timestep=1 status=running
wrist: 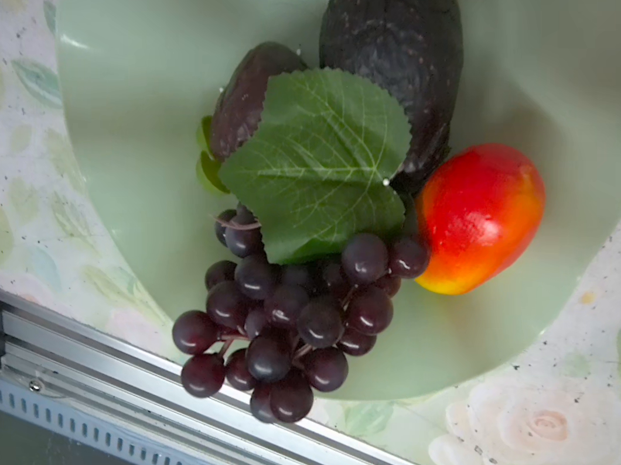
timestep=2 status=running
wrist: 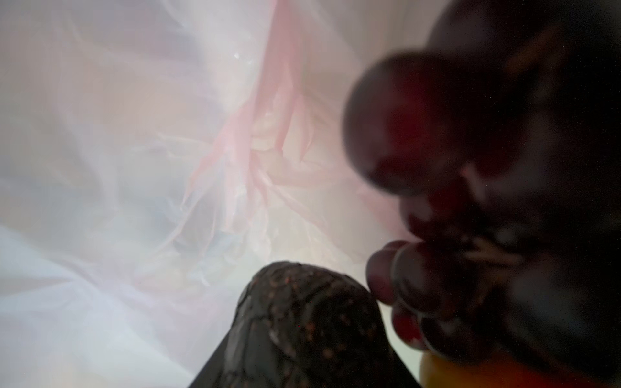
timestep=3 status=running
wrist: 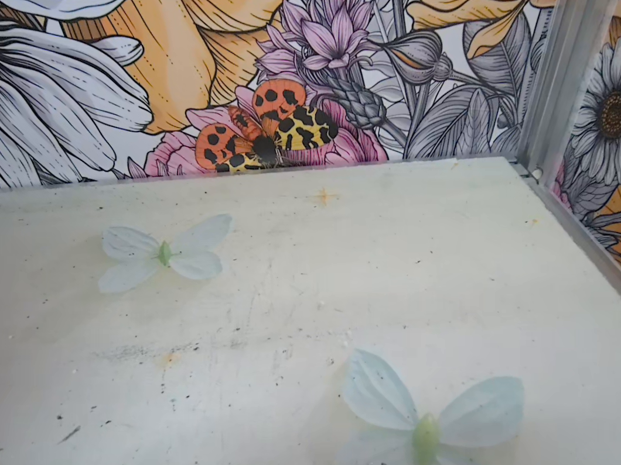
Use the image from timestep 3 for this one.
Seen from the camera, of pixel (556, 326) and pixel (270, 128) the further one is pixel (270, 128).
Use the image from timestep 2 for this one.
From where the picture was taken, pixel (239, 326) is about 2.7 inches away.
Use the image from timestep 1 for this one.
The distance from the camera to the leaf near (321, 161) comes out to 6.4 inches.
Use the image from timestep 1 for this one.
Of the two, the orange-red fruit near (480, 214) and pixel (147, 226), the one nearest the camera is the orange-red fruit near (480, 214).
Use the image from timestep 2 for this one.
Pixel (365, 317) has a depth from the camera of 2.7 inches.
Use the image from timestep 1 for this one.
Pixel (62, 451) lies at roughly 14.8 inches from the camera.
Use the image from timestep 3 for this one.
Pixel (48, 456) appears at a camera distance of 8.2 inches.
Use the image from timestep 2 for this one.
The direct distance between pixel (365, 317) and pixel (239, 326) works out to 1.6 inches.
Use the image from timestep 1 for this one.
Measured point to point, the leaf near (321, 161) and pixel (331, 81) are 1.1 inches apart.
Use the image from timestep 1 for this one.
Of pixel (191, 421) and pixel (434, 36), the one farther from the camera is pixel (191, 421).
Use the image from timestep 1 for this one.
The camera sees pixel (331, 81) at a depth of 6.2 inches.
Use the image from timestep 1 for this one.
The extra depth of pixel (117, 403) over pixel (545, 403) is 3.9 inches.
